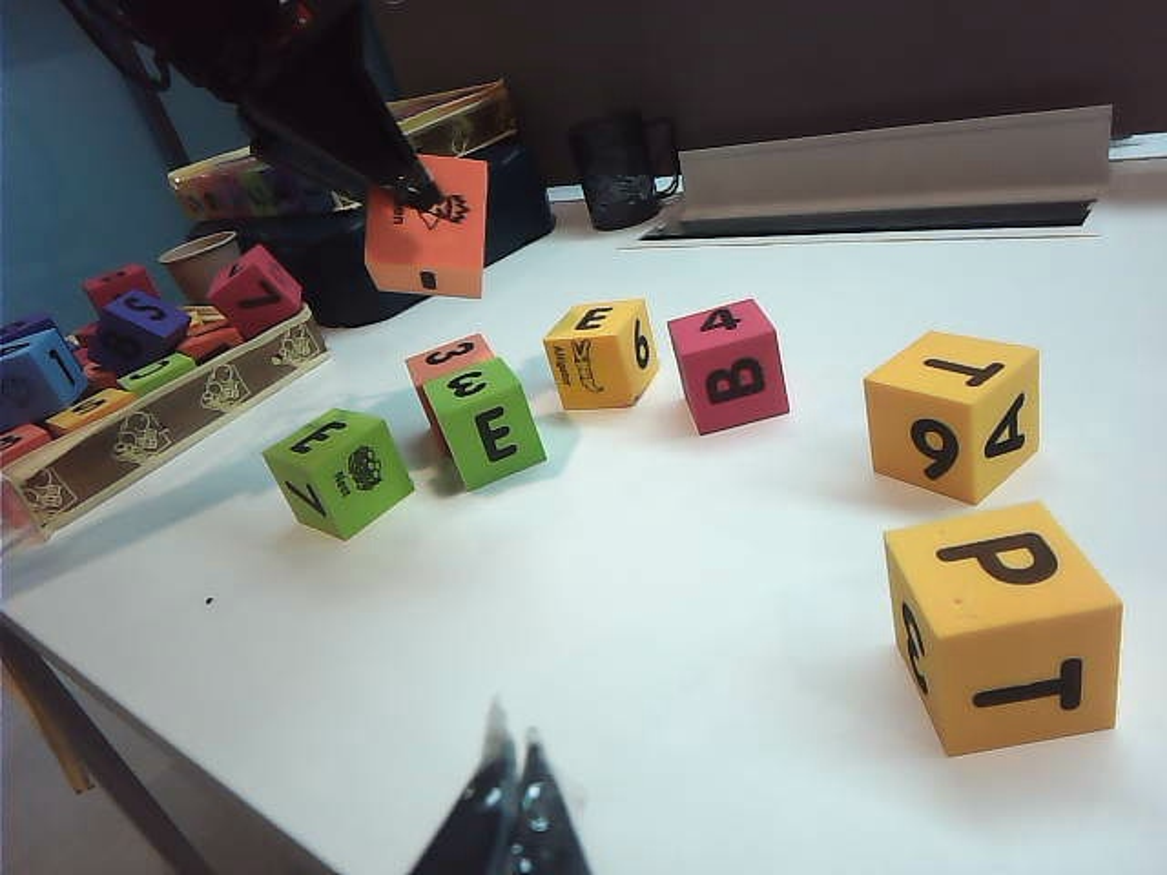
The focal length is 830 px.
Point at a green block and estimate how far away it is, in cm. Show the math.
Position in the image: (338, 469)
Edge pixels: (290, 503), (393, 441)
Size in pixels = sqrt((393 - 290)^2 + (503 - 441)^2) = 120 px
Actual size: about 6.8 cm
Depth = focal length * actual size / size in pixels = 830 * 6.8 / 120 = 47.0 cm
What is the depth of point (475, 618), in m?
0.370
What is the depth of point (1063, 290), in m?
0.489
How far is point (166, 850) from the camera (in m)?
0.848
